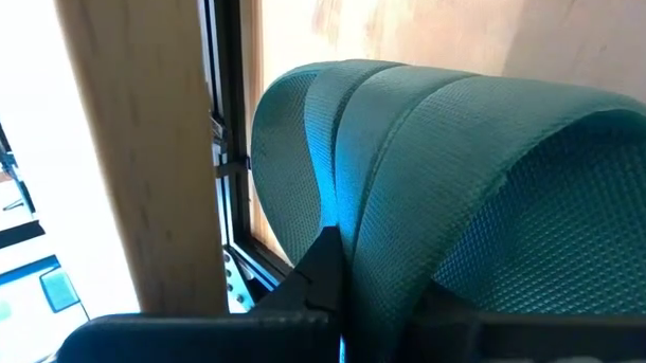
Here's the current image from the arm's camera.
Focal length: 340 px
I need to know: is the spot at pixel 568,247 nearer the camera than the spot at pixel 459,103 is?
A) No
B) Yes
A)
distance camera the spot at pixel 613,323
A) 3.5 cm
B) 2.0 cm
A)
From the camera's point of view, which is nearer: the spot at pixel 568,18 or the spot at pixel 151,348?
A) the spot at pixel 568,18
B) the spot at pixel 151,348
B)
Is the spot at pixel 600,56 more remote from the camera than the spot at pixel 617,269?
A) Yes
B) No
A)
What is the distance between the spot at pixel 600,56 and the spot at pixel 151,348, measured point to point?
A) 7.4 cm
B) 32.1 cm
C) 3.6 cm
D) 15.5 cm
D)
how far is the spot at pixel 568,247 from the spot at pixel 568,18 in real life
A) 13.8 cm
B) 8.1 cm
B)
